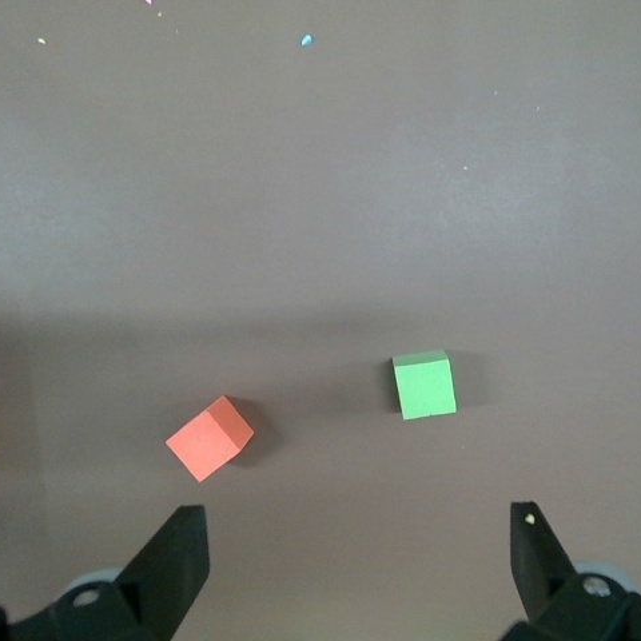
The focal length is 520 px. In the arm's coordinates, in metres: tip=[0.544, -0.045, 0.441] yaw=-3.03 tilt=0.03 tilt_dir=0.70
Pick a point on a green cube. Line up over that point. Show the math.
Green cube: pixel (425, 381)
Where the gripper would land: (391, 323)
Error right in the image ≈ 0.037 m
Error up in the image ≈ -0.054 m
Image right, in the arm's axes = (cos(yaw), sin(yaw)) = (cos(-3.03), sin(-3.03)) = (-0.994, -0.111)
Image up, in the arm's axes = (-sin(yaw), cos(yaw)) = (0.111, -0.994)
Move = error right × image right + error up × image up = 0.037 × (-0.994, -0.111) + (-0.054) × (0.111, -0.994) = (-0.043, 0.050) m
New position = tip + move = (0.544, -0.045) + (-0.043, 0.050) = (0.501, 0.005) m
Distance to move = √((-0.043)² + 0.050²) = 0.066 m
Lined up already (within 0.02 m)? 0.066 ≥ 0.02, so no
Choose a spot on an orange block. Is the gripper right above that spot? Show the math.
Orange block: pixel (214, 437)
Where the gripper would land: (391, 323)
Error right in the image ≈ -0.194 m
Error up in the image ≈ -0.115 m
Image right, in the arm's axes = (cos(yaw), sin(yaw)) = (cos(-3.03), sin(-3.03)) = (-0.994, -0.111)
Image up, in the arm's axes = (-sin(yaw), cos(yaw)) = (0.111, -0.994)
Move = error right × image right + error up × image up = -0.194 × (-0.994, -0.111) + (-0.115) × (0.111, -0.994) = (0.180, 0.136) m
New position = tip + move = (0.544, -0.045) + (0.180, 0.136) = (0.724, 0.091) m
Distance to move = √(0.180² + 0.136²) = 0.226 m
Lined up (within 0.02 m)? 0.226 ≥ 0.02, so no
